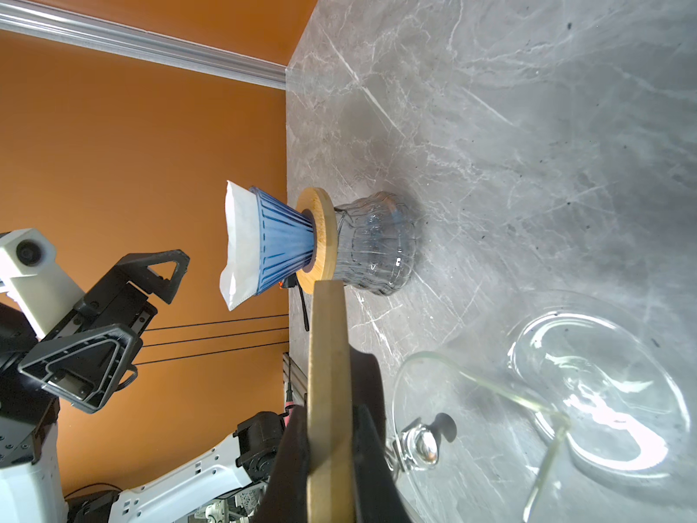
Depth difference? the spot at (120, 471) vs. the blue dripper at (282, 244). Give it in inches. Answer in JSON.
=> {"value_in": 17.3}
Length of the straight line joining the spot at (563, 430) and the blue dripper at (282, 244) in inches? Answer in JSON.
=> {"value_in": 8.9}
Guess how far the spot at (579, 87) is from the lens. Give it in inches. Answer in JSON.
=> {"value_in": 6.9}
